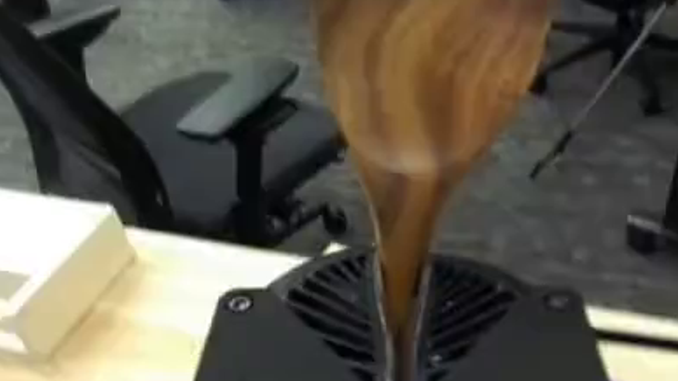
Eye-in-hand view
From the lens, pixel column 138, row 44 is about 3.12 m away.
Of the pair pixel column 137, row 7 and pixel column 549, row 159, the one farther out is pixel column 137, row 7.
Of pixel column 89, row 166 and pixel column 18, row 177, the one farther from the camera is pixel column 18, row 177.
From the look of it, pixel column 121, row 67 is 2.93 m from the camera.
The camera sees pixel column 103, row 191 at a depth of 1.20 m.
Going straight from pixel column 137, row 7 to pixel column 18, row 177 covers 1.54 m.
